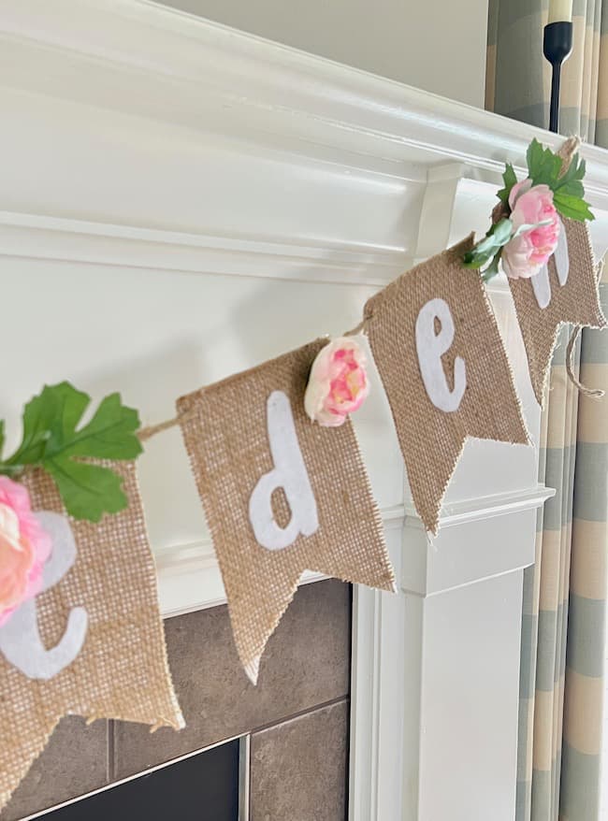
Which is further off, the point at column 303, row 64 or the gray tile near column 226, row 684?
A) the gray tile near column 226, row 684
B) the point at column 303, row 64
A) the gray tile near column 226, row 684
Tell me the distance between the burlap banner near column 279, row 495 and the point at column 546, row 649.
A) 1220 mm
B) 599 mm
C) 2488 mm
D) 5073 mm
B) 599 mm
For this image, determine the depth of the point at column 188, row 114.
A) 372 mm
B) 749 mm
B) 749 mm
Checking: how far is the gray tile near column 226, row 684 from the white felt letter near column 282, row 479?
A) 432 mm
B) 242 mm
B) 242 mm
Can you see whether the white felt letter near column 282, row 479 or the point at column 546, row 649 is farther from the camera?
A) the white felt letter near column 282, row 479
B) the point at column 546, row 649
B) the point at column 546, row 649
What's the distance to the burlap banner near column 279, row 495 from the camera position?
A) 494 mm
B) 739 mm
B) 739 mm
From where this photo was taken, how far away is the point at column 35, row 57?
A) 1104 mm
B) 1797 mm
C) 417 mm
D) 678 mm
D) 678 mm
